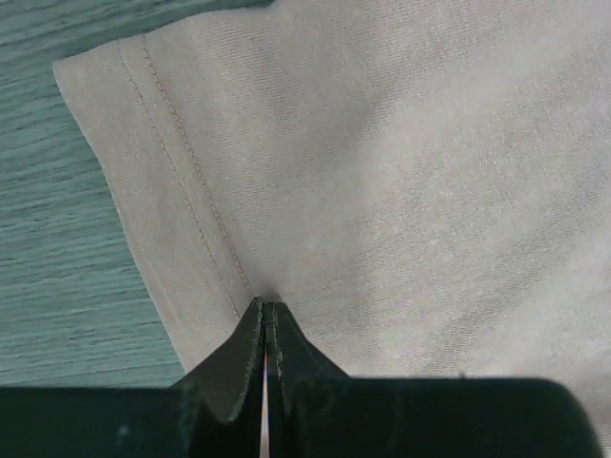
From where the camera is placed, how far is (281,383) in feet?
0.271

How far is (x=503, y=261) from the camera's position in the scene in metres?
0.139

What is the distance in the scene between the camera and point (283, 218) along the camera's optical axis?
0.459ft

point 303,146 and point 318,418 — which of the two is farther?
point 303,146

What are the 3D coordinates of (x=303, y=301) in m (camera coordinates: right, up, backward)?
(-0.001, -0.023, -0.148)

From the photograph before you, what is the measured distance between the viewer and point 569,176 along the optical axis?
5.17 inches

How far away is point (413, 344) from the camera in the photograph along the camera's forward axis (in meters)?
0.150

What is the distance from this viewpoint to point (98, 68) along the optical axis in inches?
4.95

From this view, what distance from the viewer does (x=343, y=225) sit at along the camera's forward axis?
140 millimetres

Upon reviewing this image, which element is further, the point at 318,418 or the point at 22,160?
the point at 22,160

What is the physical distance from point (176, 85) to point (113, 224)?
46mm

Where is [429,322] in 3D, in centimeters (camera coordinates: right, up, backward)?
(3.8, -2.9, -14.6)

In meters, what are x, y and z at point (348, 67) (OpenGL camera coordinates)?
(0.011, 0.042, -0.126)

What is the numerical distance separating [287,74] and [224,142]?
0.98 inches

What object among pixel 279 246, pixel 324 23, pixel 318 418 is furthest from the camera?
pixel 279 246

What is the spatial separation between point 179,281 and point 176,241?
0.013m

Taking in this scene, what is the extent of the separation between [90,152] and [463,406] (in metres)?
0.130

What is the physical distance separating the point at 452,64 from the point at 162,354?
0.124 m

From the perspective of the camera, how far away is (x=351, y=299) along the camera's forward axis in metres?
0.146

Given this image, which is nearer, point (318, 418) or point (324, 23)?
point (318, 418)

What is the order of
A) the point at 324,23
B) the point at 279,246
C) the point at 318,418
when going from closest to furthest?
1. the point at 318,418
2. the point at 324,23
3. the point at 279,246

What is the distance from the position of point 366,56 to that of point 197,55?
0.143 feet

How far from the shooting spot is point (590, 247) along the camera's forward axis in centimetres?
13.5
